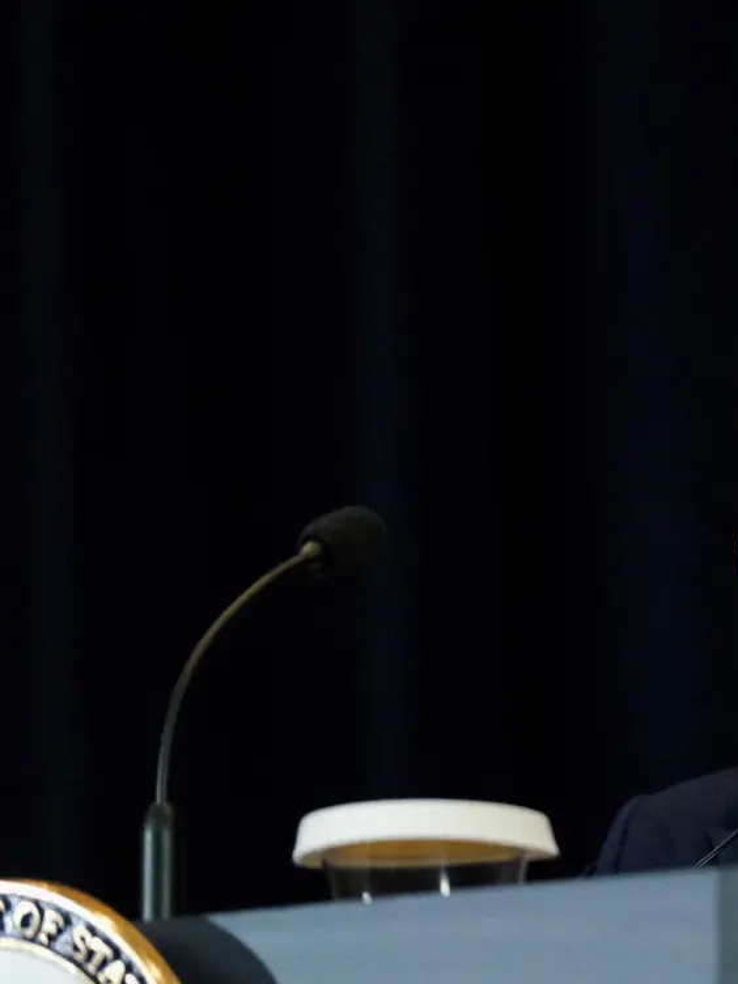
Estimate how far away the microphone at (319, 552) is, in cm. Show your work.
Edge pixels: (374, 509), (142, 919)
Real size across the view ≈ 18.6 cm
Size in pixels = √((374 − 142)² + (919 − 509)²) = 471 px
Focal length ≈ 10760 px
Depth = focal length × real size ÷ size in pixels = 10760 × 18.6 ÷ 471 = 424.9 cm
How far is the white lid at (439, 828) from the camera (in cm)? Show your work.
Edge pixels: (296, 836), (553, 829)
Real size across the view ≈ 9.8 cm
Size in pixels = √((553 − 296)² + (836 − 829)²) = 257 px
Depth = focal length × real size ÷ size in pixels = 10760 × 9.8 ÷ 257 = 410.3 cm
